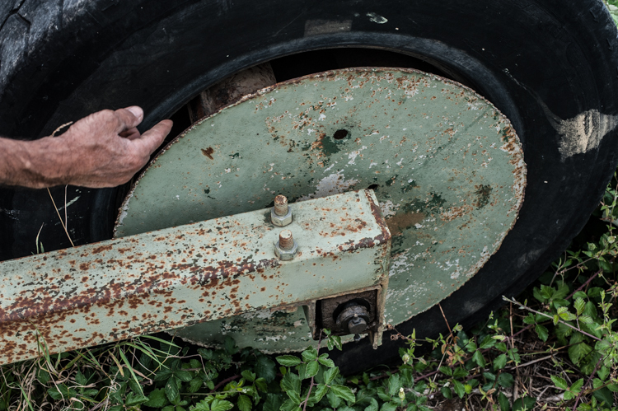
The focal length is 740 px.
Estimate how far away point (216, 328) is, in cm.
112.8
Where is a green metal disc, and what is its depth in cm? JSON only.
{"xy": [346, 151], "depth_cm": 96.9}
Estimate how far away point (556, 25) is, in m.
0.929
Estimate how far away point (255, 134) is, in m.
0.914
